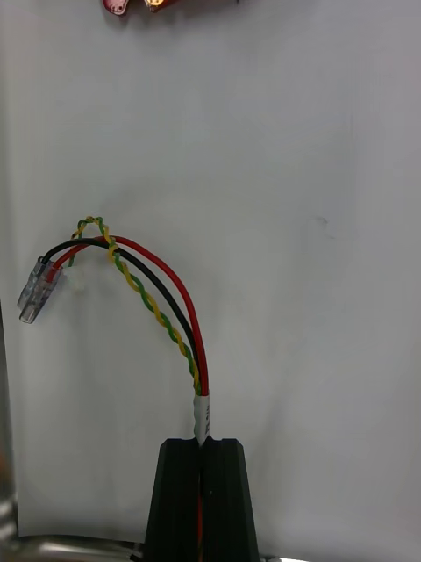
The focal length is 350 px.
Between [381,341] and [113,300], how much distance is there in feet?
0.321

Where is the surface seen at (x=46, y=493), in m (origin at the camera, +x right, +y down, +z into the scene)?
(-0.072, 0.098, 0.158)

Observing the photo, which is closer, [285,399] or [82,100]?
[82,100]

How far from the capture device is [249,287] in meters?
0.120

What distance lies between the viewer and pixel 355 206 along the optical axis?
0.109m

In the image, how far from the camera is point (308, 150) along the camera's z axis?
105 mm

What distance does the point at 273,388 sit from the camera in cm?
13.3

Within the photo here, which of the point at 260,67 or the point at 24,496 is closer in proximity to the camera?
the point at 260,67

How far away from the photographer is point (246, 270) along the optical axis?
0.389ft

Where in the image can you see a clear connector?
[37, 290]

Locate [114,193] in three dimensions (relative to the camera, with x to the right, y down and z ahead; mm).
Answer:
(-29, -29, 114)

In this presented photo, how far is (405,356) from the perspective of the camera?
125 mm

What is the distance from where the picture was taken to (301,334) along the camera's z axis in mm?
125

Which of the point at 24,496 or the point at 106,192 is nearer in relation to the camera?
the point at 106,192

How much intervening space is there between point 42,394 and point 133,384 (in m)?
0.039

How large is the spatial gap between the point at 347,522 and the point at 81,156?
185 millimetres

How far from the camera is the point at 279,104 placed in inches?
4.01

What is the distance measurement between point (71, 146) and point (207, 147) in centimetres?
4.4
